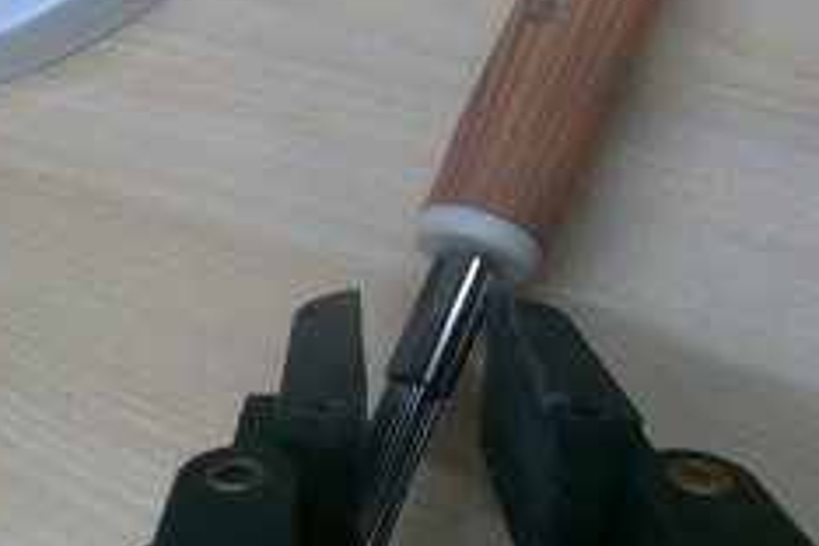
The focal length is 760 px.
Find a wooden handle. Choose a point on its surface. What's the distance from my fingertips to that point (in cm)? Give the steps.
Where the fingertips would meet: pixel (419, 351), depth ≈ 11.2 cm
Wooden handle: pixel (526, 124), depth ≈ 9.2 cm
Forward = object depth − fingertip depth = 9.2 − 11.2 = -2.0 cm
Right of the fingertips ≈ 1.1 cm
Down from the fingertips ≈ -2.9 cm
Total distance = √(forward² + right² + down²) = √((-2.0)² + 1.1² + (-2.9)²) = 3.7 cm
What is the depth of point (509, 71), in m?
0.094
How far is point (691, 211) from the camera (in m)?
0.119
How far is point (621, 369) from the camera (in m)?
0.116
